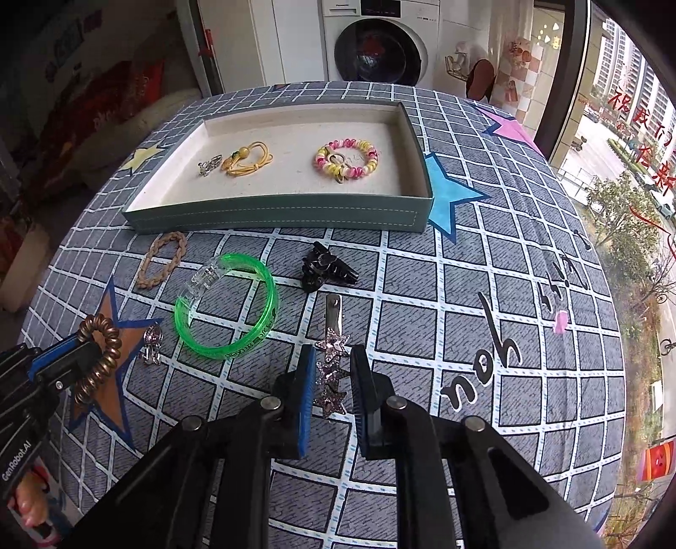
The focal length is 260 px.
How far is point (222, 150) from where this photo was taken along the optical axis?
0.287 metres

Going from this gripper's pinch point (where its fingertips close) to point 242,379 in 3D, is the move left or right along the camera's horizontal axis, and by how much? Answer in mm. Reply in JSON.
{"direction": "left", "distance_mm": 55}

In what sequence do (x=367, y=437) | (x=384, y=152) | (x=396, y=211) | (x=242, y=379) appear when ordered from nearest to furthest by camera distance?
(x=367, y=437), (x=242, y=379), (x=396, y=211), (x=384, y=152)

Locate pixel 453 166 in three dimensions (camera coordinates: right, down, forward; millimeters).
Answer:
(135, -135, 241)

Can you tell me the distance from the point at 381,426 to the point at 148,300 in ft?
0.669

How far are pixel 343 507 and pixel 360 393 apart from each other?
0.087m

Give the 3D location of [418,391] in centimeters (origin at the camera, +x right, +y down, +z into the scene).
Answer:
(5.1, 6.0, 13.6)

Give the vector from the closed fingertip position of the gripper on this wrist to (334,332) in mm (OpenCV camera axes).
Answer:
(1, -14, 5)

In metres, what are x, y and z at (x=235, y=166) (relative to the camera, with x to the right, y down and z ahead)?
(-0.108, -0.138, 0.256)

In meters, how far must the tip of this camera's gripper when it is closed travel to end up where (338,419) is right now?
0.037

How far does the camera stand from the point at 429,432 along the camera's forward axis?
0.064 meters

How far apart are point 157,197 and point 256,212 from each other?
0.164 m

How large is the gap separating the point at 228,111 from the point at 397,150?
35.6cm

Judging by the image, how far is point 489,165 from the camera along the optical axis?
242 mm

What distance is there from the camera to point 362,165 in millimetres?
236

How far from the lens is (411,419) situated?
70 millimetres

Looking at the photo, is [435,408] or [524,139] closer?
[435,408]

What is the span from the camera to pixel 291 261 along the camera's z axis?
186 millimetres

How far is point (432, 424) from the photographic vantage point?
0.219ft

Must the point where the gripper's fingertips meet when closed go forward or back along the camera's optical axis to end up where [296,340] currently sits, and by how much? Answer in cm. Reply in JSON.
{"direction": "forward", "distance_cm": 2.8}

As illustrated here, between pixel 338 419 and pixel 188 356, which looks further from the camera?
pixel 188 356

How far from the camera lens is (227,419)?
7.4 centimetres

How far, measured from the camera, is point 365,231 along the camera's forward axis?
0.198 meters

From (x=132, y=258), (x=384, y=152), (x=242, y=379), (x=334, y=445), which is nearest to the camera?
(x=334, y=445)

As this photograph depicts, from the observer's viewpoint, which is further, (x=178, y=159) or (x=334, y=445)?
(x=178, y=159)

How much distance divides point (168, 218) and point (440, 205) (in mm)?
246
